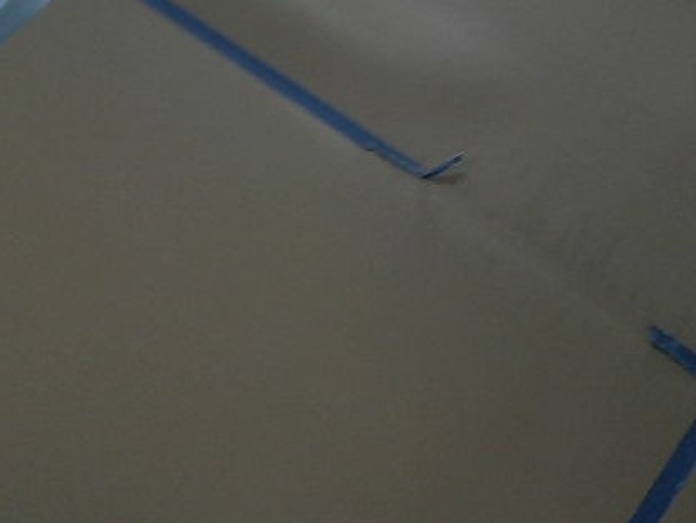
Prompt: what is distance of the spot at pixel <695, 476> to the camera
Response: Around 11.9 in.

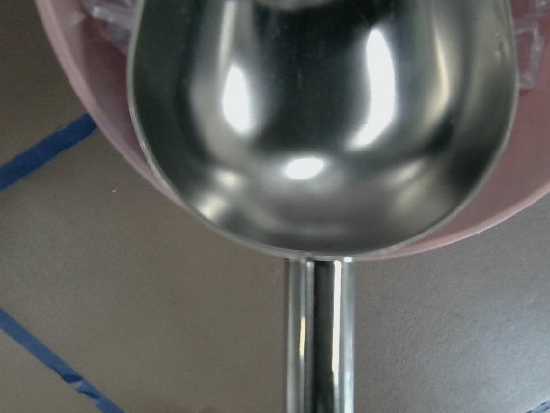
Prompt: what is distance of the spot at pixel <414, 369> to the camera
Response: Around 13.2 in.

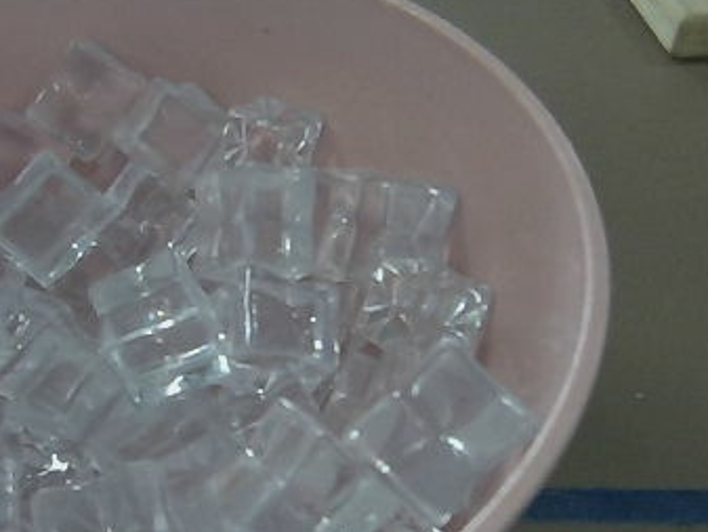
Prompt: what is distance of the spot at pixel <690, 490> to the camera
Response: Around 9.8 in.

